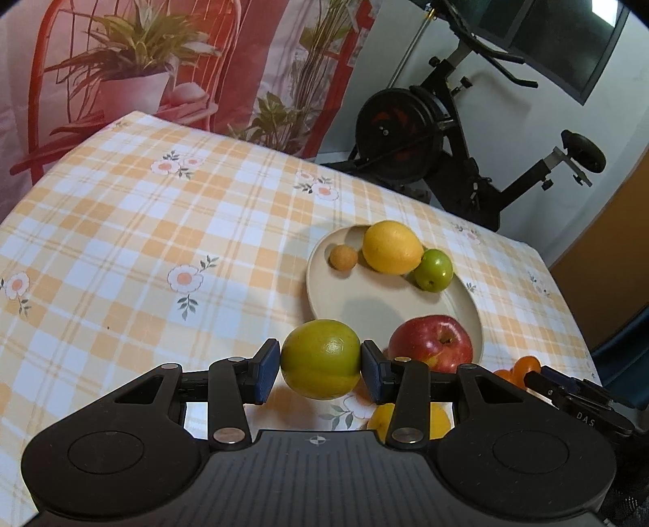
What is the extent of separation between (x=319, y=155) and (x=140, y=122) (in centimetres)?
124.2

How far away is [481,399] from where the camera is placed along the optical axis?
0.068m

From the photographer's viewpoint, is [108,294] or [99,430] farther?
[108,294]

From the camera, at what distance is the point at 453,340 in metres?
0.212

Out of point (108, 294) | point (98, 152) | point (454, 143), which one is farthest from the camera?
point (454, 143)

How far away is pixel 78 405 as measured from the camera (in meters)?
0.144

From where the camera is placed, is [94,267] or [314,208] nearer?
[94,267]

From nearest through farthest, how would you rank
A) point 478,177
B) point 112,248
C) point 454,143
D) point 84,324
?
1. point 84,324
2. point 112,248
3. point 478,177
4. point 454,143

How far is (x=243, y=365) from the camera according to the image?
0.345 ft

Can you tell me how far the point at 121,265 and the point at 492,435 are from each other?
275mm

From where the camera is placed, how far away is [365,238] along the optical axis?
30.3 centimetres

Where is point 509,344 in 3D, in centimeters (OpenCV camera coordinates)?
(24.7, 9.0, 32.6)

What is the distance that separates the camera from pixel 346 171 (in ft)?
4.816

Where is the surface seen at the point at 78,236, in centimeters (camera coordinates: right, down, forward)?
(-22.9, -3.6, 22.3)

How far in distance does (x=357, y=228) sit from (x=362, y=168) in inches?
49.45

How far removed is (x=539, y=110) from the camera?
94.7 centimetres

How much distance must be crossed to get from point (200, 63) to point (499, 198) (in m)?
1.122

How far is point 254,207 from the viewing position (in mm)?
332

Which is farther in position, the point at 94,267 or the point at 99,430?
the point at 94,267

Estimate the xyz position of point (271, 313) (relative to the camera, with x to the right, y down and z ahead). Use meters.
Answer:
(-0.038, 0.033, 0.251)

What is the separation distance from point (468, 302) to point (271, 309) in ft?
0.714

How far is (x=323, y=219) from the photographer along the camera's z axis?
35.7 cm

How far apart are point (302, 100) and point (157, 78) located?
47.4 cm
